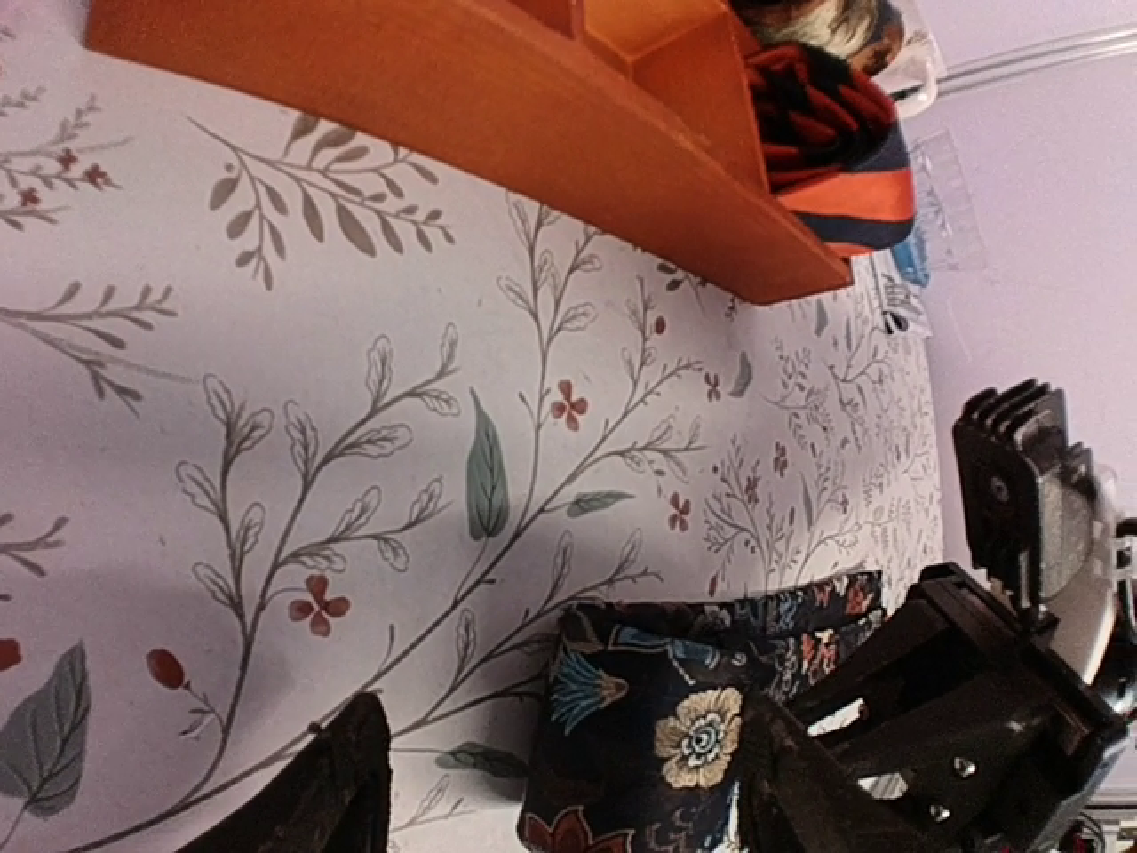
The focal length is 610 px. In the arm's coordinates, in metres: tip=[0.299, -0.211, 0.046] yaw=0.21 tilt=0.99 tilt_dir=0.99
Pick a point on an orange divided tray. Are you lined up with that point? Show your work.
Orange divided tray: pixel (443, 125)
Where the gripper would land, going straight down: (420, 679)
Gap right in the picture ≈ -0.012 m (measured parallel to the ground, though from here the point appears right of the landing spot)
Gap up in the picture ≈ 0.123 m
Picture right, in the arm's axes = (cos(yaw), sin(yaw)) = (cos(0.21), sin(0.21)) = (0.978, 0.208)
Picture up, in the arm's axes = (-sin(yaw), cos(yaw)) = (-0.208, 0.978)
Move = gap right · picture right + gap up · picture up = -0.012 · (0.978, 0.208) + 0.123 · (-0.208, 0.978) = (-0.037, 0.118) m
Goal = tip + move = (0.299, -0.211) + (-0.037, 0.118) = (0.262, -0.093) m
Length of the move = √((-0.037)² + 0.118²) = 0.124 m
Lined up (within 0.02 m)? 0.124 ≥ 0.02, so no
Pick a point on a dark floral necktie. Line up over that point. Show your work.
Dark floral necktie: pixel (651, 740)
Where the gripper would land, going straight down: (420, 679)
Gap right in the picture ≈ 0.024 m
Gap up in the picture ≈ -0.010 m
Picture right, in the arm's axes = (cos(yaw), sin(yaw)) = (cos(0.21), sin(0.21)) = (0.978, 0.208)
Picture up, in the arm's axes = (-sin(yaw), cos(yaw)) = (-0.208, 0.978)
Move = gap right · picture right + gap up · picture up = 0.024 · (0.978, 0.208) + (-0.010) · (-0.208, 0.978) = (0.026, -0.005) m
Goal = tip + move = (0.299, -0.211) + (0.026, -0.005) = (0.325, -0.216) m
Length of the move = √(0.026² + (-0.005)²) = 0.026 m
Lined up already (within 0.02 m)? 0.026 ≥ 0.02, so no
